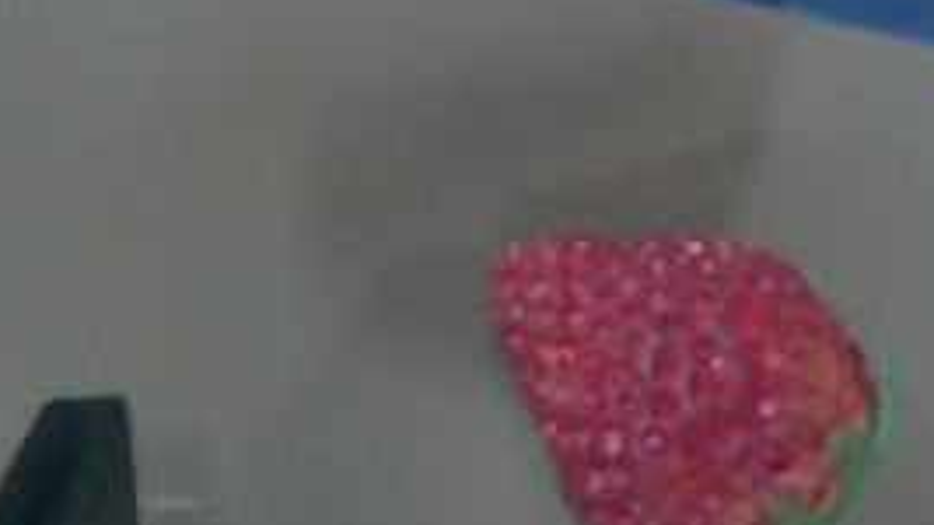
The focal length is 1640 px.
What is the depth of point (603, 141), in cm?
15.9
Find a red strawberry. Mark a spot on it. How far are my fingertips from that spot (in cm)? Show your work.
Where the fingertips would meet: at (618, 437), depth: about 15.9 cm
Red strawberry: at (708, 411), depth: about 14.5 cm
Forward = object depth - fingertip depth = 14.5 - 15.9 = -1.4 cm
Right of the fingertips: about 0.7 cm
Down from the fingertips: about -0.6 cm
Total distance = sqrt(forward^2 + right^2 + down^2) = sqrt((-1.4)^2 + 0.7^2 + (-0.6)^2) = 1.7 cm
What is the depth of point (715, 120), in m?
0.159
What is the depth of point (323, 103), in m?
0.156
